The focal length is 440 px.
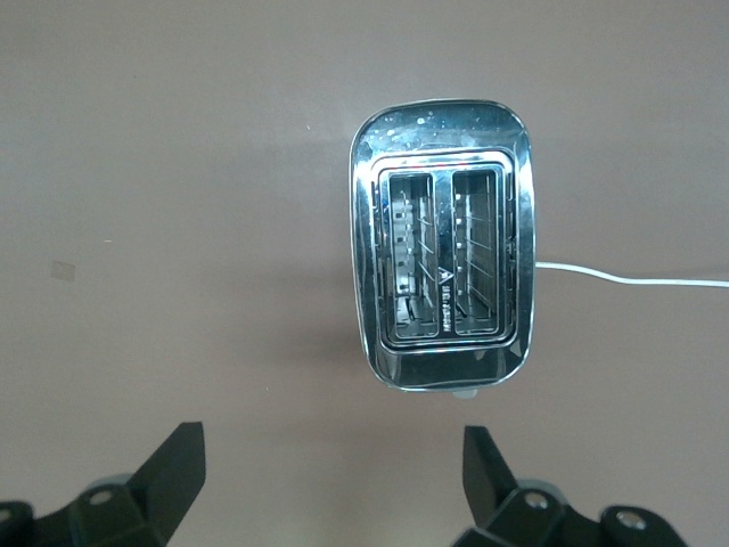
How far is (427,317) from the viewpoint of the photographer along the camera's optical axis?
0.407m

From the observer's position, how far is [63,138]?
0.538 metres

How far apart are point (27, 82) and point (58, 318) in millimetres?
294

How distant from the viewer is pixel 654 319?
57.2 centimetres

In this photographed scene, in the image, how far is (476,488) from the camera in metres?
0.133

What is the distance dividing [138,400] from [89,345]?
0.320ft

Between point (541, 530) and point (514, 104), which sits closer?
point (541, 530)

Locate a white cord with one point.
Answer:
(638, 282)

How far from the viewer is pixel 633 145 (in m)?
0.535

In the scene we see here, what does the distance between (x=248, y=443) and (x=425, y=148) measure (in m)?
0.468

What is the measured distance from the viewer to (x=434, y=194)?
36.7 centimetres

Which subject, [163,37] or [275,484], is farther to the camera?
[275,484]

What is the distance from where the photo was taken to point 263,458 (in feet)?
2.002

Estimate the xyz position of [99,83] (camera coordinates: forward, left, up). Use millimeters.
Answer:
(528, 324, 232)

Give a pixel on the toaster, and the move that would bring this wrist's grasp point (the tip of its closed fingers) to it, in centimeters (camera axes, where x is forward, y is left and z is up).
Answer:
(443, 256), offset (21.2, -7.6, 7.5)

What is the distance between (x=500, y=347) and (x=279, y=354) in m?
0.309

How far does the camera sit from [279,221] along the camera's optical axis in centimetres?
55.4

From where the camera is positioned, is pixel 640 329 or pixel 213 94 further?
pixel 640 329

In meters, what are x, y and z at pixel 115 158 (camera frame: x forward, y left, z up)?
(0.542, 0.312, 0.144)
